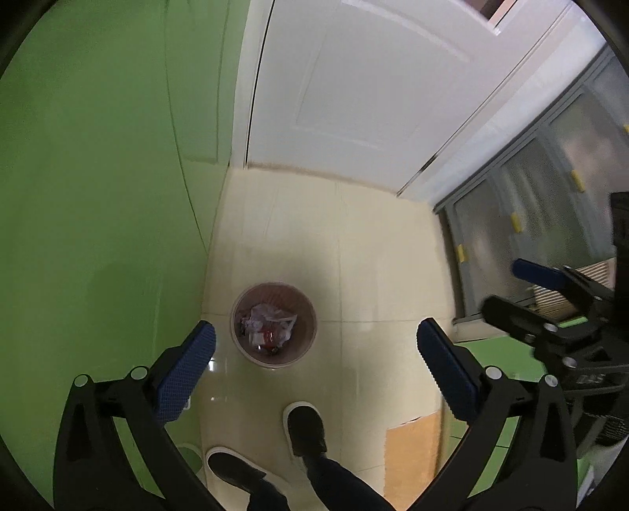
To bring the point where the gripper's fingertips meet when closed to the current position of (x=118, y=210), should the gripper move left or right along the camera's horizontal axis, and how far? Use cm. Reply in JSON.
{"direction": "left", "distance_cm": 17.3}

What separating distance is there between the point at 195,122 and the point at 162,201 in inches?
6.14

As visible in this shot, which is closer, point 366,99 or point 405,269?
point 366,99

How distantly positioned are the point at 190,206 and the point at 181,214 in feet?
0.192

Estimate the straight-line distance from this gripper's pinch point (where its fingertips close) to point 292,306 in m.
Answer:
0.536

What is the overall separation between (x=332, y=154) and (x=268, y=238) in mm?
402

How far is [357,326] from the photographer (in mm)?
810

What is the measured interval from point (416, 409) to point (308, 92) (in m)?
1.182

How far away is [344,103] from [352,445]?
3.737 feet

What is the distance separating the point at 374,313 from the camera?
84.6 cm

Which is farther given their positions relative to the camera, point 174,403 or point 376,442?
point 376,442

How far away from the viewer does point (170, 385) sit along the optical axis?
0.066m

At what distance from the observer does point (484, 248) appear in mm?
847

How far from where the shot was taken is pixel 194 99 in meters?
0.280

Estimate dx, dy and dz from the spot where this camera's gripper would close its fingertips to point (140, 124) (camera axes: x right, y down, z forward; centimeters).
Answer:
(-16.1, -15.6, 2.7)

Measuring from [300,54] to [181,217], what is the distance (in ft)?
1.692

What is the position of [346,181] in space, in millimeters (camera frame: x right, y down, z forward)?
(144, -323, 1024)

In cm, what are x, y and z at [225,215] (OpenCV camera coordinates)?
(-31.2, -13.8, 80.6)

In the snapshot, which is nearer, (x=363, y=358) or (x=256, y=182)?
(x=363, y=358)

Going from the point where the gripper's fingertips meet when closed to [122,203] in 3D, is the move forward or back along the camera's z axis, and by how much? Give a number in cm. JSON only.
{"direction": "forward", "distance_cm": 3.6}

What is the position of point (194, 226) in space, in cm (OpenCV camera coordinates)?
(-25.5, -6.1, 47.0)

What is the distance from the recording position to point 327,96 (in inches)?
24.26

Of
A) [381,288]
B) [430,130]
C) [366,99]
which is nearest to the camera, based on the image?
[366,99]

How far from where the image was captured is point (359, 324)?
81.5cm

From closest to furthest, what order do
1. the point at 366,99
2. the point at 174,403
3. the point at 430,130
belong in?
the point at 174,403 → the point at 366,99 → the point at 430,130

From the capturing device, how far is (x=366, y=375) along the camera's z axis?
2.473 feet

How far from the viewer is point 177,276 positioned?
38.3 cm
